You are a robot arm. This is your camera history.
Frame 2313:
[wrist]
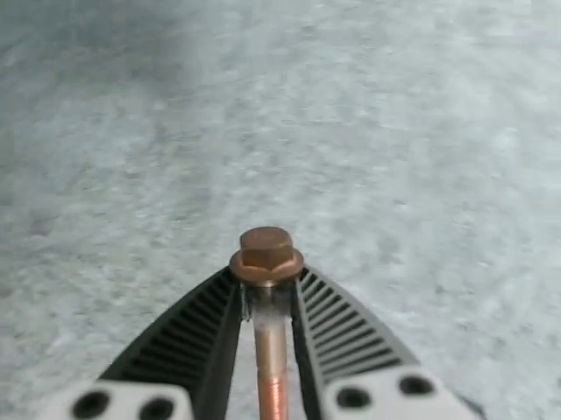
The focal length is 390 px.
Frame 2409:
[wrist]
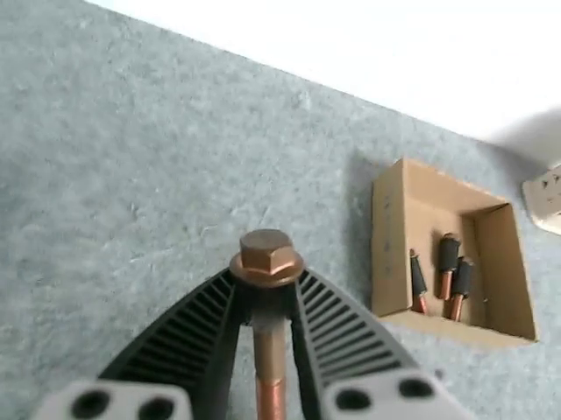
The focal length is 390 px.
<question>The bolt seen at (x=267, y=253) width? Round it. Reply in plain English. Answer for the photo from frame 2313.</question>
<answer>The physical width of the bolt seen at (x=267, y=253) comes out to 2 cm.</answer>
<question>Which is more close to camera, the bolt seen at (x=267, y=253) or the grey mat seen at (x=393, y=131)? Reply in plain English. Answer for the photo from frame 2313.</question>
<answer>Of the bolt seen at (x=267, y=253) and the grey mat seen at (x=393, y=131), the lower depth value goes to the bolt.</answer>
